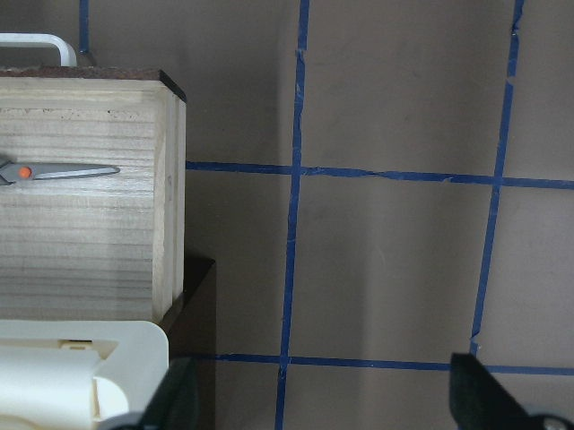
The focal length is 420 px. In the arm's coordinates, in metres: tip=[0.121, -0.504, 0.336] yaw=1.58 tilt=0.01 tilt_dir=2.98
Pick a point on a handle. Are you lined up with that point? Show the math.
Handle: pixel (9, 39)
Where the gripper would land: (299, 233)
Offset right in the picture ≈ -0.233 m
Offset up in the picture ≈ 0.184 m
Picture right, in the arm's axes = (cos(yaw), sin(yaw)) = (cos(1.58), sin(1.58)) = (-0.009, 1.000)
Picture up, in the arm's axes = (-sin(yaw), cos(yaw)) = (-1.000, -0.009)
Move = offset right * picture right + offset up * picture up = -0.233 * (-0.009, 1.000) + 0.184 * (-1.000, -0.009) = (-0.182, -0.235) m
New position = tip + move = (0.121, -0.504) + (-0.182, -0.235) = (-0.061, -0.739) m
Distance to move = sqrt((-0.182)^2 + (-0.235)^2) = 0.297 m
Lined up (within 0.02 m)? 0.297 >= 0.02, so no
